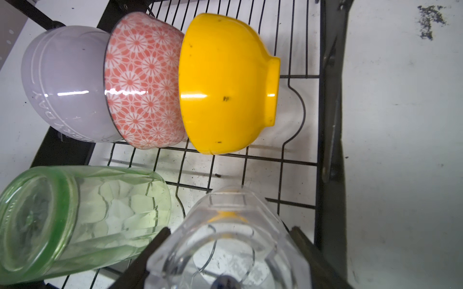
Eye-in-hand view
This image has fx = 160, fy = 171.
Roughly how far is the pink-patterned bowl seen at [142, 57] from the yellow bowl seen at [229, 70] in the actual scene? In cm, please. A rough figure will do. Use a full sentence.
Taking depth into account, the pink-patterned bowl seen at [142, 57] and the yellow bowl seen at [229, 70] are 6 cm apart.
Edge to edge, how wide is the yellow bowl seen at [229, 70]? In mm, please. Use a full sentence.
The real width of the yellow bowl seen at [229, 70] is roughly 66 mm.
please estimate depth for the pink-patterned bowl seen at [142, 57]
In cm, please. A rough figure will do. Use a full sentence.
In camera coordinates, the pink-patterned bowl seen at [142, 57] has a depth of 11 cm.
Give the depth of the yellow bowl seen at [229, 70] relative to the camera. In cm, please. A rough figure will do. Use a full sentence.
The yellow bowl seen at [229, 70] has a depth from the camera of 10 cm.
